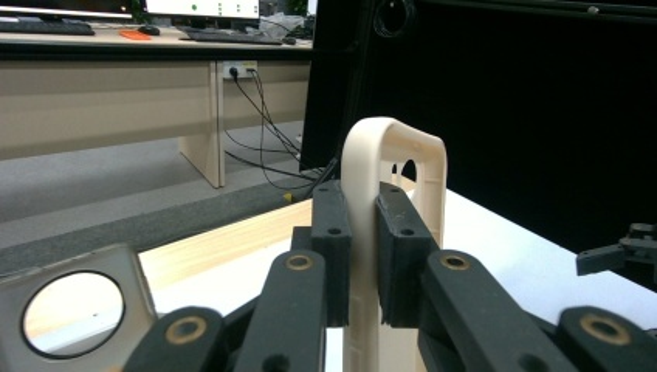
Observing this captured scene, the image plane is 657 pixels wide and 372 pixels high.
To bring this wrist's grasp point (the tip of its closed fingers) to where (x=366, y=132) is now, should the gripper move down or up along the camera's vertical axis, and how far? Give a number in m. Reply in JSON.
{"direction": "up", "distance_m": 0.024}

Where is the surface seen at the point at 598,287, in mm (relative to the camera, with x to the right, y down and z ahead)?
(374, 140, 460)

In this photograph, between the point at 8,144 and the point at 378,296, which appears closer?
the point at 378,296

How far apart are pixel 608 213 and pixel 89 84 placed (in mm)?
1803

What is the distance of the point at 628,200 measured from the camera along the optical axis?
920mm

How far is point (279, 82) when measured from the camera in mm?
1723

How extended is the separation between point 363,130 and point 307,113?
58.44 inches

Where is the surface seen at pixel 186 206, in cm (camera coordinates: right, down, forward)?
(-69.6, 10.1, 164.9)

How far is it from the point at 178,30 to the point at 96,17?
0.339 m

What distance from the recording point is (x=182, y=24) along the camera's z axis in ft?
5.604

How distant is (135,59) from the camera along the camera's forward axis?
0.967m

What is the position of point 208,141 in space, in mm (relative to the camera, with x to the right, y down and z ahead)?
(-623, -231, 1745)

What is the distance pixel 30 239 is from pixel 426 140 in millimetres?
1716

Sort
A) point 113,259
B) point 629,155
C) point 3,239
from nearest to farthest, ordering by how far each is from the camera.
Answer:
point 113,259
point 629,155
point 3,239

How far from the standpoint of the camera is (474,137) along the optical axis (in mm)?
1199

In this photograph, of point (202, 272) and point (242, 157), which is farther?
point (242, 157)

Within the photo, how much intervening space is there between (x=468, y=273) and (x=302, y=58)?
1360 millimetres

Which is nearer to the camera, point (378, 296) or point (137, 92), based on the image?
point (378, 296)

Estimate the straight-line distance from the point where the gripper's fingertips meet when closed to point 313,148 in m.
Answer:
1.553

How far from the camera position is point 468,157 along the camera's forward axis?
1.232m

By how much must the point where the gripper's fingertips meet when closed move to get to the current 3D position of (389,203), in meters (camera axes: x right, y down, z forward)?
(0.008, -0.003, -0.019)

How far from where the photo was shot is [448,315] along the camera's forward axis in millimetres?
61

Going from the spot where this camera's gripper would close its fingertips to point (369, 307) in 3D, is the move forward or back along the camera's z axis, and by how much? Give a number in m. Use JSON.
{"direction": "back", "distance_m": 0.018}

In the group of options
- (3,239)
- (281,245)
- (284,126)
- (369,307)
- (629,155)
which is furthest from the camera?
(284,126)

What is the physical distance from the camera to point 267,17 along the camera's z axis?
190.5 centimetres

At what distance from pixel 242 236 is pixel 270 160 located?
5.590ft

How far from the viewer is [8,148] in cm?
122.6
